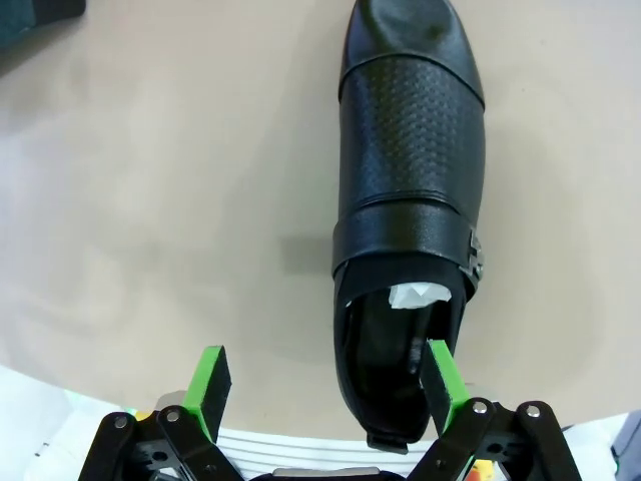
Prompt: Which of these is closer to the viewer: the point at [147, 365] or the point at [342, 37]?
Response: the point at [342, 37]

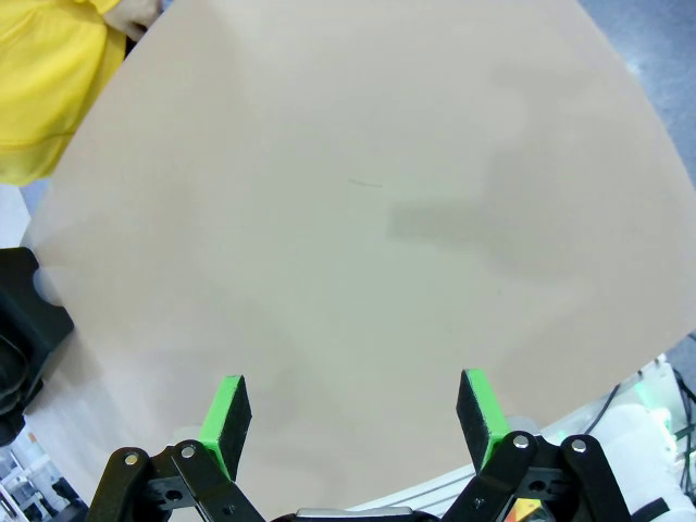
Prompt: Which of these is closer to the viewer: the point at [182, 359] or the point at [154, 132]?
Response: the point at [154, 132]

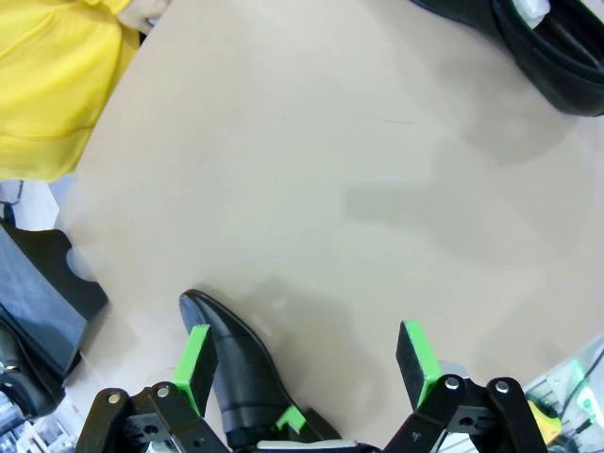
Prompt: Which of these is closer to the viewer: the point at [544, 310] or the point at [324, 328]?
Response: the point at [544, 310]

